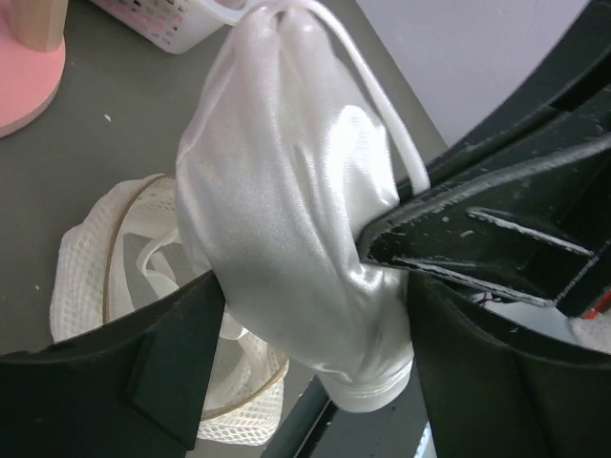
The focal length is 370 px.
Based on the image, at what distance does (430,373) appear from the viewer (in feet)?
0.376

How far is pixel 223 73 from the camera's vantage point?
0.116 meters

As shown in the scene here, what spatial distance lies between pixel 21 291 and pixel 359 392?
0.233 m

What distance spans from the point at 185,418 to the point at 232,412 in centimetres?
12.9

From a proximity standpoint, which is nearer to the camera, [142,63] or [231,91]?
[231,91]

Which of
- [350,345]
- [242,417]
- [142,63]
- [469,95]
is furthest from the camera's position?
[469,95]

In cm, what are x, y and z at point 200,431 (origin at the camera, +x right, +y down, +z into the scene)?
(-6.7, 12.3, 22.5)

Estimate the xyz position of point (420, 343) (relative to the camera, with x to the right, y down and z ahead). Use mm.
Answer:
(37, 38, 125)

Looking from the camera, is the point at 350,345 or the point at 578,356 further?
the point at 350,345

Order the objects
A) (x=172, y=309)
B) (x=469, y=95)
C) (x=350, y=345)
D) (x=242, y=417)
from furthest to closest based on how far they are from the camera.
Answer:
(x=469, y=95), (x=242, y=417), (x=350, y=345), (x=172, y=309)

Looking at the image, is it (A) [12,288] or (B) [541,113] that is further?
(A) [12,288]

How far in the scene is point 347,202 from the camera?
0.109 m

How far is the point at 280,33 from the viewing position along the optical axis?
0.111 m

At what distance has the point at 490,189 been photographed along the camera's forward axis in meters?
0.109

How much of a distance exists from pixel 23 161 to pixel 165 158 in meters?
0.104

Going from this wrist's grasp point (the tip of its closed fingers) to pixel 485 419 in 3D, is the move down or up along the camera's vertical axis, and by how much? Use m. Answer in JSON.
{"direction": "down", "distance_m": 0.021}

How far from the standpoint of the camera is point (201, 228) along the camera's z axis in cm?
12.2

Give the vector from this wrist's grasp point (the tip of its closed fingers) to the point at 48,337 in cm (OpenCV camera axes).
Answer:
(-17.4, 5.2, 9.4)

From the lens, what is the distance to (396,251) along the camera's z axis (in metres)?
0.114

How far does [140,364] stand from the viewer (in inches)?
3.10

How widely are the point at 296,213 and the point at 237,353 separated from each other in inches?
9.83

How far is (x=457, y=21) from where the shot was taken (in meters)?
0.630

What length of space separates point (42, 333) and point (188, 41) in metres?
0.272

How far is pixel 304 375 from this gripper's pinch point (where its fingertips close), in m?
0.244

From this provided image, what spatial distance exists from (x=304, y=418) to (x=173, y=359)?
295mm

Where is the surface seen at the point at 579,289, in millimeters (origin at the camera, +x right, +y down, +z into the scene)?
(94, 21, 129)

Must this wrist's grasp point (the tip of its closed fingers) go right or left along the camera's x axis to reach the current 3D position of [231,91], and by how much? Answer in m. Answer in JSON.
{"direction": "left", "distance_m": 0.025}
